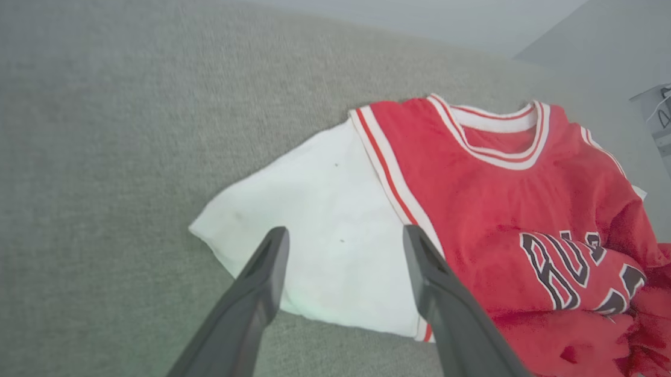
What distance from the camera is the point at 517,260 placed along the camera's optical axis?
195mm

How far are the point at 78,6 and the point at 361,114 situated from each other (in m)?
0.183

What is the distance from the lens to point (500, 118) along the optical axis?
296mm

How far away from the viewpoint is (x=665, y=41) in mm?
703

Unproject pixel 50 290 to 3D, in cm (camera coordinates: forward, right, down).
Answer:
(12.6, -12.4, 4.4)

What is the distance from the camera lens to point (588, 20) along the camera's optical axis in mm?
612

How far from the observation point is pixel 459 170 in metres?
0.234

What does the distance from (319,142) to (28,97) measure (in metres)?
0.152

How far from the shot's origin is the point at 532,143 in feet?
0.977

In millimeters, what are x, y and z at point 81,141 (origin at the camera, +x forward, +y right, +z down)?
(151, -127, -23)

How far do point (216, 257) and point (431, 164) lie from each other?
0.538 feet

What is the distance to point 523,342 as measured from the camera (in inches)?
7.04

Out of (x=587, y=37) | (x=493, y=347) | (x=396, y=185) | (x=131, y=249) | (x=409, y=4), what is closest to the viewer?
(x=493, y=347)

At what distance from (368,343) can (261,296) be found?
115 mm

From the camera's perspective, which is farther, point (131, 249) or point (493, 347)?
point (131, 249)

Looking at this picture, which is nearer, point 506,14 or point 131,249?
point 131,249

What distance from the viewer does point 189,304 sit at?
0.142 m

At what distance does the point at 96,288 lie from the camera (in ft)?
0.432

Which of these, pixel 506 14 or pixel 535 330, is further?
pixel 506 14

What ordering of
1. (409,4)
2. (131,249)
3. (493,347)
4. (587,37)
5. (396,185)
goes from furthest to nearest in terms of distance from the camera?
(587,37) → (409,4) → (396,185) → (131,249) → (493,347)

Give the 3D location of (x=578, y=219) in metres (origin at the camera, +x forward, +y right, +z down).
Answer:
(0.270, 0.238, 0.030)

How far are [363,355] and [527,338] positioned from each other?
0.112m

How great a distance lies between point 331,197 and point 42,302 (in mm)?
144
